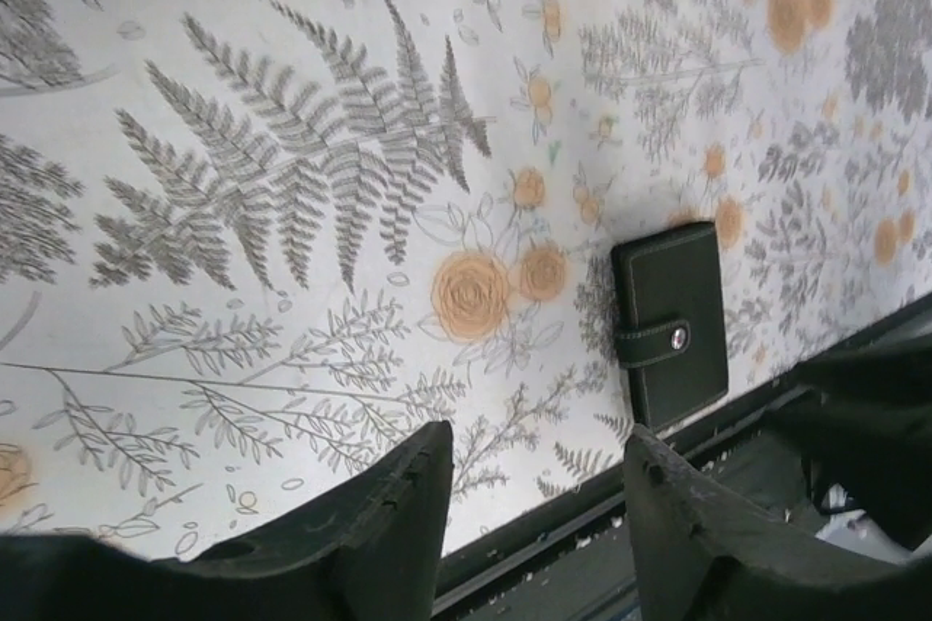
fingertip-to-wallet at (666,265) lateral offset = 66 mm right
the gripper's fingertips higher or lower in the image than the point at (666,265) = lower
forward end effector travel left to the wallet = 164 mm
